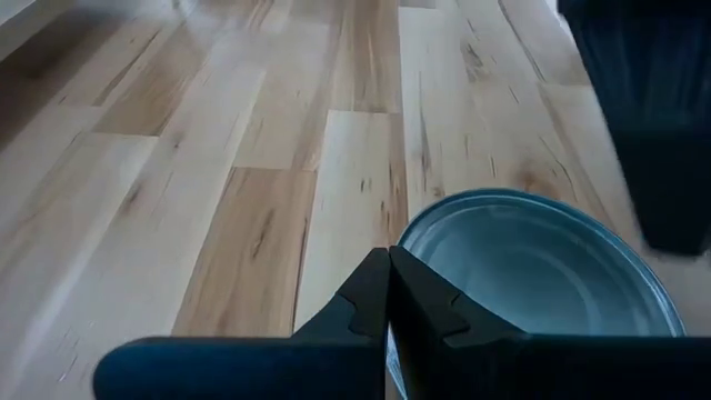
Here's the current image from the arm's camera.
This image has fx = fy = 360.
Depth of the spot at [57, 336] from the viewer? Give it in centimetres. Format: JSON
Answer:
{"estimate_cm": 10.4}
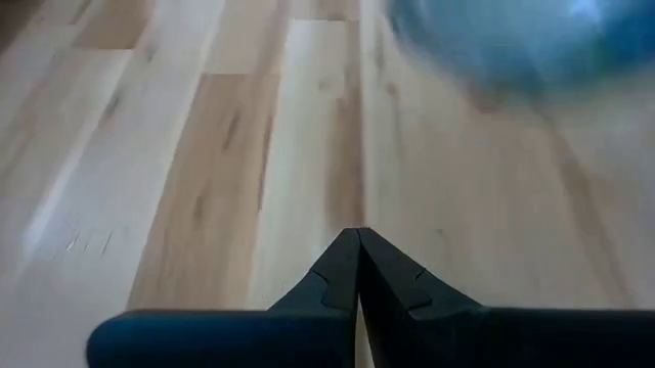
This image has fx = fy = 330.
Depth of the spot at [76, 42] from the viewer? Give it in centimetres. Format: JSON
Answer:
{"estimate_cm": 19.3}
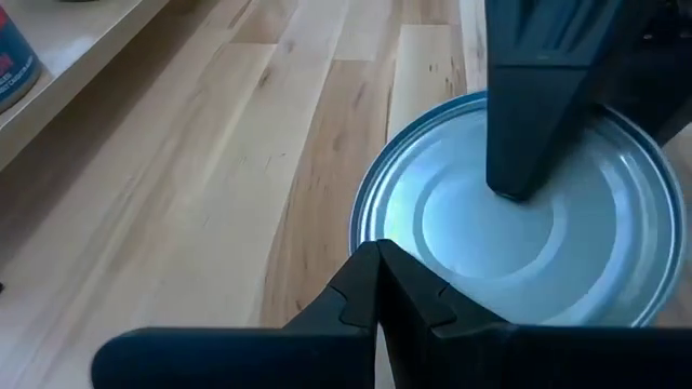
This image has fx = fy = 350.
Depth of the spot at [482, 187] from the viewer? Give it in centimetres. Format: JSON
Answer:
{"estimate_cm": 13.4}
